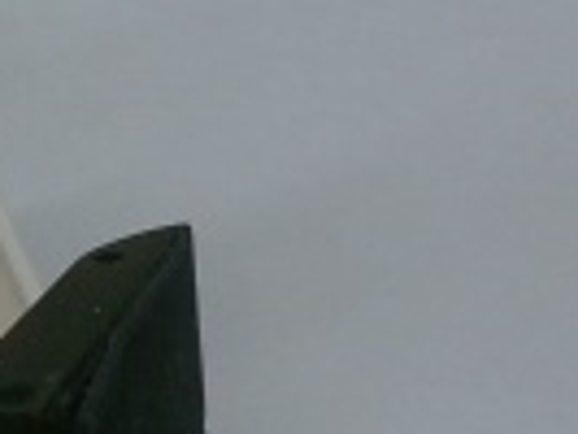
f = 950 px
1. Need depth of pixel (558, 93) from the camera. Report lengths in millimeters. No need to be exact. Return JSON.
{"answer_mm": 317}
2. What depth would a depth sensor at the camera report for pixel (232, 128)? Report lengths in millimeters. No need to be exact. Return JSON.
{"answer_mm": 296}
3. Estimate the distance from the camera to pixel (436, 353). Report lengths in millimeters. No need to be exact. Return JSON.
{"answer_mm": 261}
